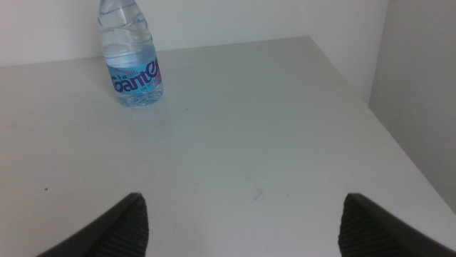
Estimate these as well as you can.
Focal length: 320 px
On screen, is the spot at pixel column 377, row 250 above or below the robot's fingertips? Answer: below
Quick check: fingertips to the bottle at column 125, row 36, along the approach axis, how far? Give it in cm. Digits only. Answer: 31.8
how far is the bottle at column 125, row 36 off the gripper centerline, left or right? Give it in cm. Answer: left by 13.5
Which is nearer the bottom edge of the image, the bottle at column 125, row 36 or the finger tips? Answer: the finger tips
